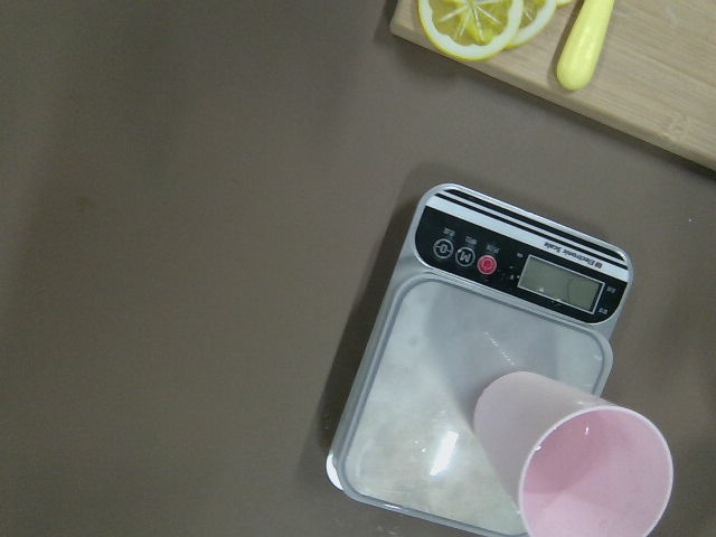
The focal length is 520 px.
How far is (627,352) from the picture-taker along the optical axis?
1.182ft

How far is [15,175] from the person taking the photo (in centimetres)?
30.4

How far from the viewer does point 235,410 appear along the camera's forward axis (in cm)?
33.7

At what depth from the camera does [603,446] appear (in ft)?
0.912

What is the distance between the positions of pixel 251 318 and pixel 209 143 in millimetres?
110

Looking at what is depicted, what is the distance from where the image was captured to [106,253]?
1.034 ft

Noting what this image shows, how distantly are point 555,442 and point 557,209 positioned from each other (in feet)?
0.478

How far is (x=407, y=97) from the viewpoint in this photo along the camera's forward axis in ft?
1.049

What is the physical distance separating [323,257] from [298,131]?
0.079 m

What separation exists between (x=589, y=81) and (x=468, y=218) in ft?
0.361

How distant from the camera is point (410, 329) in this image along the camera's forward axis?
0.988 feet

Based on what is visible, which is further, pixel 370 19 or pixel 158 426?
pixel 158 426

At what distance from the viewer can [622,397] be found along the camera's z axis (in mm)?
365

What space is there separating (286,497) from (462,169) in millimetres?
245

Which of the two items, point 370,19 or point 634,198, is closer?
point 370,19

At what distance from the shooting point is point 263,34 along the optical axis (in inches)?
12.06

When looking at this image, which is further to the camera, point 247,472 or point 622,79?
point 247,472

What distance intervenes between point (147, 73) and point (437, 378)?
0.810 ft

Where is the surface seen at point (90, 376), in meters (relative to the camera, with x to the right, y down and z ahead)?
(-0.168, 0.065, 0.324)

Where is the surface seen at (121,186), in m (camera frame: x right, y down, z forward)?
(-0.142, -0.051, 0.311)

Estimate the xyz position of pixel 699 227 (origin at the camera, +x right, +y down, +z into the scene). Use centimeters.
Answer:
(23.2, -3.0, 35.2)
